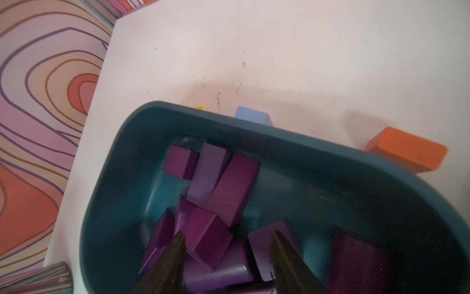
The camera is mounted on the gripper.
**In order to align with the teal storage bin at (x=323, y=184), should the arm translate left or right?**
Right

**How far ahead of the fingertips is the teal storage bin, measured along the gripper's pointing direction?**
4.8 centimetres

